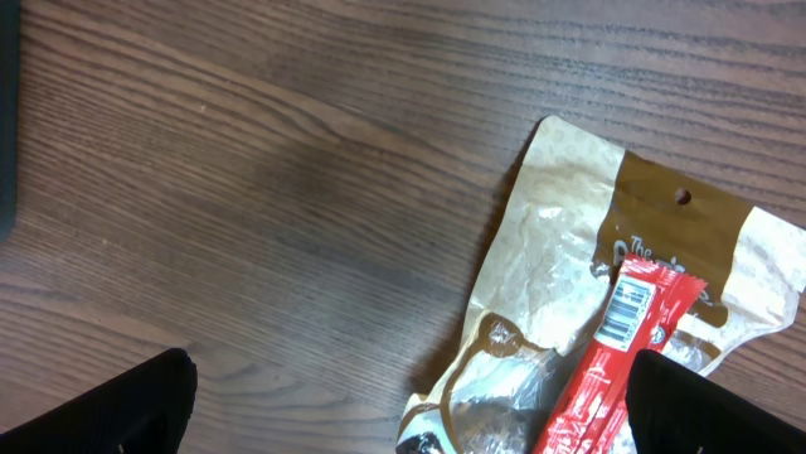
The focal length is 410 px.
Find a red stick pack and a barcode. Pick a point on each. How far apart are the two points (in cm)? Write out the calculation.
Red stick pack: at (656, 291), depth: about 17.6 cm
Barcode: at (631, 298), depth: about 17.8 cm
Gap across the image: about 1.0 cm
Depth gap = 17.8 - 17.6 = 0.2 cm
Straight-line distance = sqrt(gap across the image^2 + depth gap^2) = sqrt(1.0^2 + 0.2^2) = 1.0 cm
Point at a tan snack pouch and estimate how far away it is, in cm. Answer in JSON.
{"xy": [600, 206], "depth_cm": 19.4}
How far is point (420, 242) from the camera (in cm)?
21.9
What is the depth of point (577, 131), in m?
0.196
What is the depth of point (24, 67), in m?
0.213
